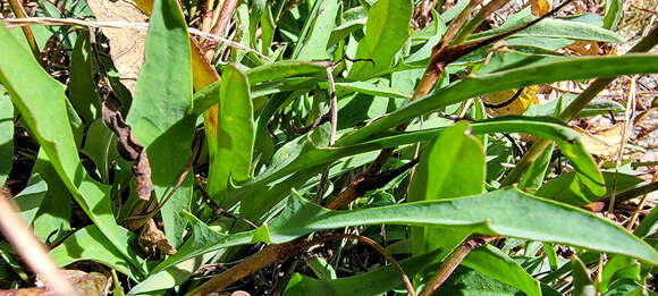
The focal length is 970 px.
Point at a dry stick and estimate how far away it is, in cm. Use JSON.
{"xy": [332, 129], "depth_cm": 41.9}
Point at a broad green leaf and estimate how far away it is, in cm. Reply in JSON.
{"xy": [430, 133], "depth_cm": 40.4}
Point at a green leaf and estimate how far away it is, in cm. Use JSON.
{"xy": [360, 280], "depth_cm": 43.1}
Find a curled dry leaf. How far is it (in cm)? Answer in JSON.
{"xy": [129, 149], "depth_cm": 38.8}
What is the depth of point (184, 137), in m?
0.430
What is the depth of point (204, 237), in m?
0.411
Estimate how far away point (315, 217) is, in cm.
38.5
